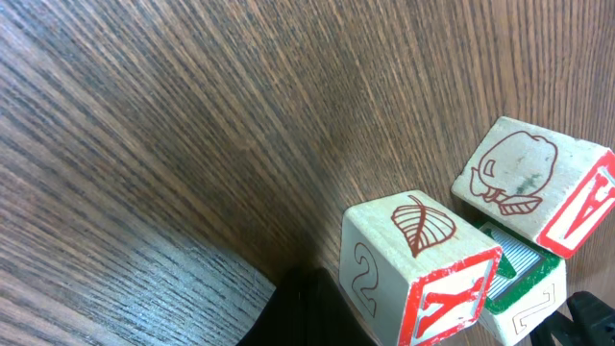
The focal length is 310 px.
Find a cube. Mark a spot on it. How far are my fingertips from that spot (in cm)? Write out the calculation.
Where the fingertips would meet: pixel (304, 284), depth ≈ 9.5 cm
Cube: pixel (419, 259), depth ≈ 7.2 cm
Ahead = object depth - fingertip depth = 7.2 - 9.5 = -2.3 cm
Right of the fingertips ≈ 2.7 cm
Down from the fingertips ≈ -1.4 cm
Total distance = sqrt(ahead^2 + right^2 + down^2) = sqrt((-2.3)^2 + 2.7^2 + (-1.4)^2) = 3.8 cm
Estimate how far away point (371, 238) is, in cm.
8.0
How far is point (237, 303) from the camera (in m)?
0.090
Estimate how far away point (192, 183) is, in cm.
6.9
